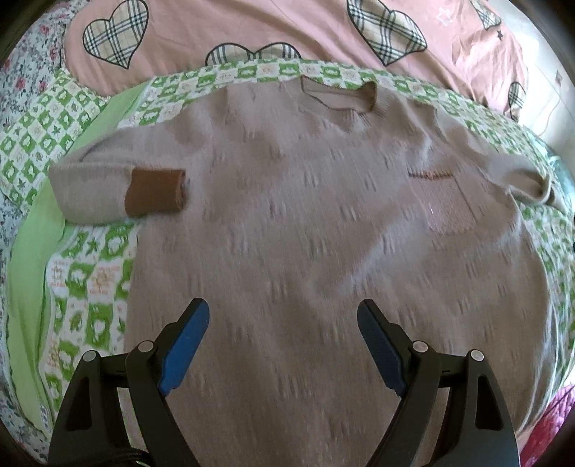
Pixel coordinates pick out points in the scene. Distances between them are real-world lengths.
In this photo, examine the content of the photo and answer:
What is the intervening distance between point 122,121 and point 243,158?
0.945 ft

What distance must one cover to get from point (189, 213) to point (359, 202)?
16.2 centimetres

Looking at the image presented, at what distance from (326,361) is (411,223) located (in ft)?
0.499

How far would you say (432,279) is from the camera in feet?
0.537

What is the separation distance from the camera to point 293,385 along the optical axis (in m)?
0.125

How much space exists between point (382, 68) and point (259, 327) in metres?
0.560

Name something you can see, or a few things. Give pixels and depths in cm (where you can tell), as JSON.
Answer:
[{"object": "neckline", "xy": [337, 95], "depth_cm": 29.4}, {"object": "brown cuff", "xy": [155, 192], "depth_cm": 18.6}, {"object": "light green strip", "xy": [32, 259]}, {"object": "green-and-white checked blanket", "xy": [90, 280]}, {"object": "beige knitted sweater", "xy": [306, 215], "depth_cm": 19.4}, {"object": "chest pocket", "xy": [446, 200], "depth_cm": 20.9}]

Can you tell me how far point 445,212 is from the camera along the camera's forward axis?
202mm

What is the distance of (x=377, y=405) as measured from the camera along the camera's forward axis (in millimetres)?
113

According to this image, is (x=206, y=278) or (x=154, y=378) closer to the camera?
(x=154, y=378)

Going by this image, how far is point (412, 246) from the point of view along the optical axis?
18.2 cm

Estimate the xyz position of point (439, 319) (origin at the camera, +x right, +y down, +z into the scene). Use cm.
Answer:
(12.8, 6.4, 14.0)

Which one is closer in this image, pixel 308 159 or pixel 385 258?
pixel 385 258

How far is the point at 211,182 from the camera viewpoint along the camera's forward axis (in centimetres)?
21.2

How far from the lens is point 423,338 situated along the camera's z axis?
0.133 m

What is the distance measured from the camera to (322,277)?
167 millimetres

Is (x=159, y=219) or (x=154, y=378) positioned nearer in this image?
(x=154, y=378)

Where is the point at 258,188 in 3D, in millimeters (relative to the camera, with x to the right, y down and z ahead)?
(-23, -51, 206)
